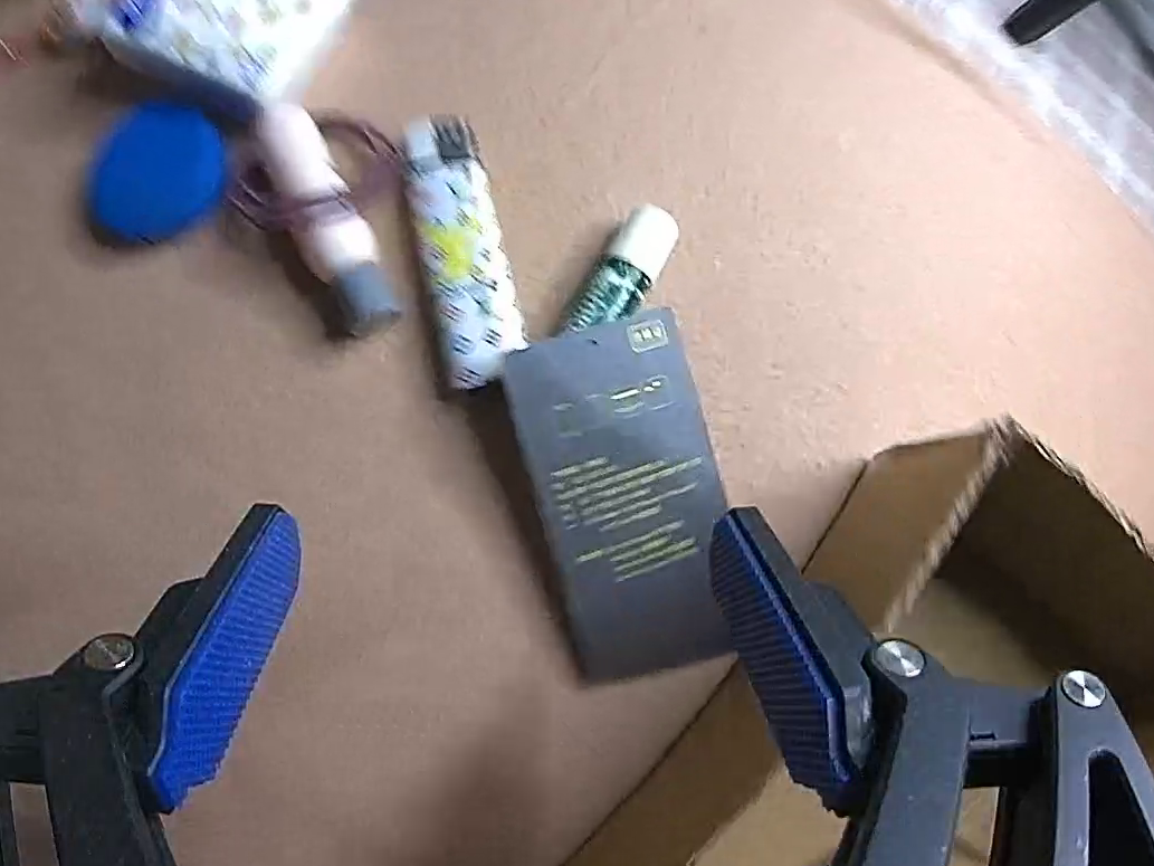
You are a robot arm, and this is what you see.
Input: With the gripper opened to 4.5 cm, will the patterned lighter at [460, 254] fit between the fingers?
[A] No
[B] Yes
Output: [B]
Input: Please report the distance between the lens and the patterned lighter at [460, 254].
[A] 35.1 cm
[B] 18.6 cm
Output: [B]
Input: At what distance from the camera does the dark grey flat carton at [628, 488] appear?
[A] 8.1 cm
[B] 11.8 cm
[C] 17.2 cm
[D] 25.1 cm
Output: [C]
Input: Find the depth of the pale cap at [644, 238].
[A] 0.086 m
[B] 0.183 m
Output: [B]
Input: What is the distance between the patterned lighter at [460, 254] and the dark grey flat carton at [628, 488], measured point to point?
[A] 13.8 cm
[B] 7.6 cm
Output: [B]
